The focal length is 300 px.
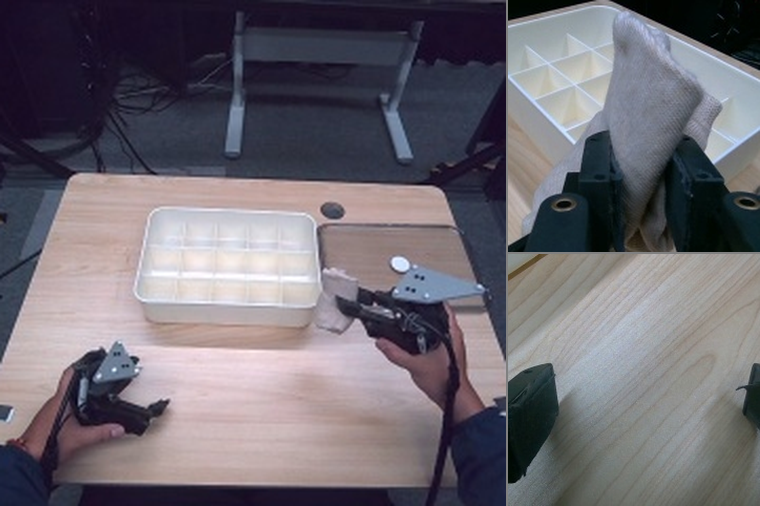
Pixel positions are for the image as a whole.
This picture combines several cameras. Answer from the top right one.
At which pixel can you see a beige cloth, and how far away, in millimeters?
[649,114], 88 millimeters

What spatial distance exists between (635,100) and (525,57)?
0.335m

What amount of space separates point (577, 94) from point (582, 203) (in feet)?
0.874

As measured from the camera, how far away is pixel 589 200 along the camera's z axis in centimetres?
7.1

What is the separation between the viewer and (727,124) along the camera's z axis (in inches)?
13.48

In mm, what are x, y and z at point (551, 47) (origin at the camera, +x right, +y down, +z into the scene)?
(-113, -107, 403)

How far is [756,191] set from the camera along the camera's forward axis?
0.291 metres

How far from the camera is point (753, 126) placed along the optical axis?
0.319m

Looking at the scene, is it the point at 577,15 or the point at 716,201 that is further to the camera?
the point at 577,15

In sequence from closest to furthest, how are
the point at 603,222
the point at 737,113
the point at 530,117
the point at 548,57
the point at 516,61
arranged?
the point at 603,222, the point at 530,117, the point at 737,113, the point at 516,61, the point at 548,57

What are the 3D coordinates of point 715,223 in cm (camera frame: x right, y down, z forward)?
(2.0, 2.4, 7.5)

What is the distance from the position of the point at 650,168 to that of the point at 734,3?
180.8 centimetres

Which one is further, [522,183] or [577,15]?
[577,15]

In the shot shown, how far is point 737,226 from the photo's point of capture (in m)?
0.061

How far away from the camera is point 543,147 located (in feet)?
0.950

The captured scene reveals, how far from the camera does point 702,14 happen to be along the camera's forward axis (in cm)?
152.5

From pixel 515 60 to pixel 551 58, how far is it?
5.2cm

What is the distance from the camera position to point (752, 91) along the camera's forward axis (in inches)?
12.22
